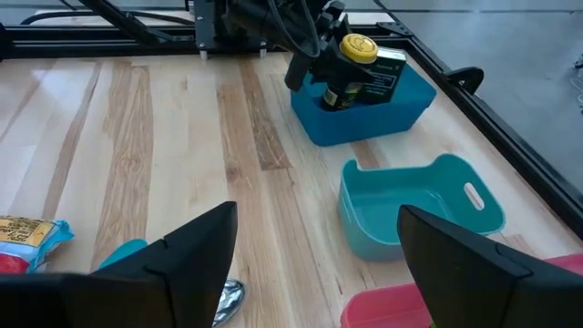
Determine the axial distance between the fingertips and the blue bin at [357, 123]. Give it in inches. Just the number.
11.5
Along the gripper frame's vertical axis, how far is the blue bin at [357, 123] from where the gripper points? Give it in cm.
3.1 down
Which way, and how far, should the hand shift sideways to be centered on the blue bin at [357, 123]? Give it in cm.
7.6 to the right
